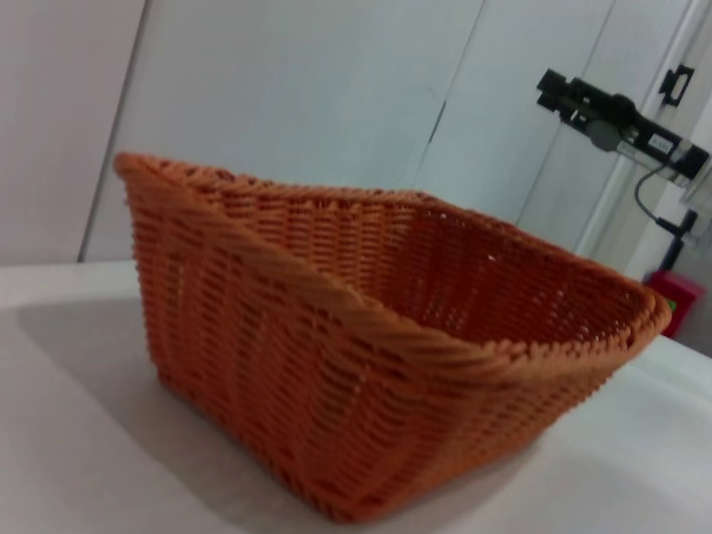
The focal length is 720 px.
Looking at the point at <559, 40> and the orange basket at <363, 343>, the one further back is the point at <559, 40>.
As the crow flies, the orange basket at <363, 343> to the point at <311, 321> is 1 inch.
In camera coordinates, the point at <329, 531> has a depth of 12 inches.
